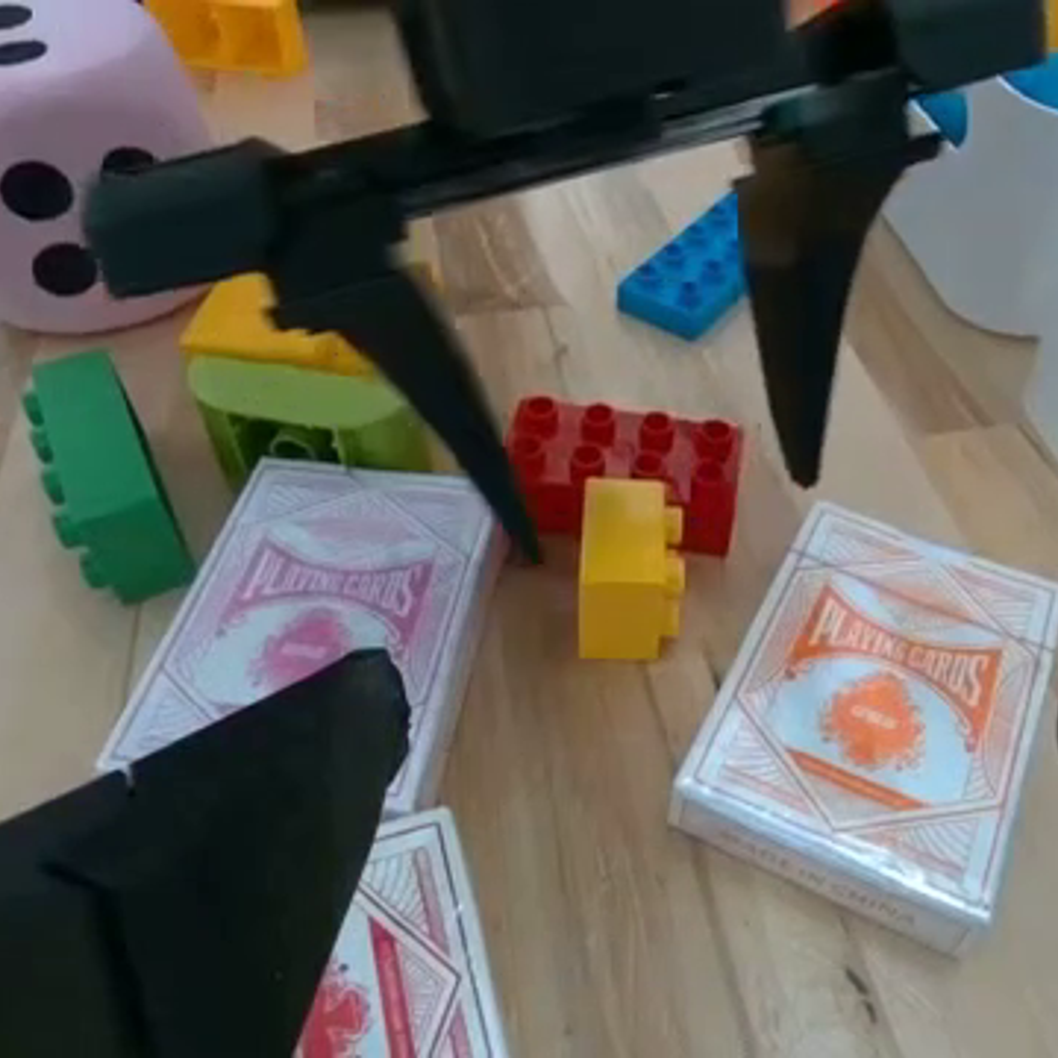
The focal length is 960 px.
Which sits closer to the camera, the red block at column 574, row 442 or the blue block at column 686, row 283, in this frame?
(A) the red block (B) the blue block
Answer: (A) the red block
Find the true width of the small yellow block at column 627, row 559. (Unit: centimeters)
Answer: 2.4 centimeters
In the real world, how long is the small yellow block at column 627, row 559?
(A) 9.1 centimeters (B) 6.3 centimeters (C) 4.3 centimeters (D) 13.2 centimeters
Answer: (C) 4.3 centimeters
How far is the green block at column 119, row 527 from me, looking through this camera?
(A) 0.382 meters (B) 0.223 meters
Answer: (B) 0.223 meters
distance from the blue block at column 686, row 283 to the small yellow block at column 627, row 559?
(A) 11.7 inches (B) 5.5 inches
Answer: (B) 5.5 inches
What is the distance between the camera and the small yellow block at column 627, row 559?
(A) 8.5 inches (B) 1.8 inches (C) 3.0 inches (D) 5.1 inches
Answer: (A) 8.5 inches
